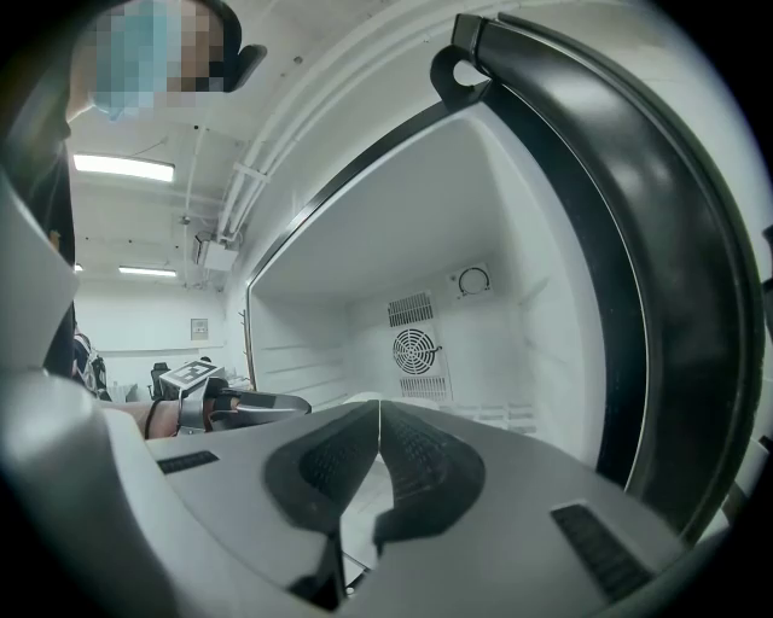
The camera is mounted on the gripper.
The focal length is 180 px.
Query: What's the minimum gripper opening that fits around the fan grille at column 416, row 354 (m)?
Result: Approximately 0.079 metres
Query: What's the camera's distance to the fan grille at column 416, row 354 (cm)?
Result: Approximately 30.0 centimetres
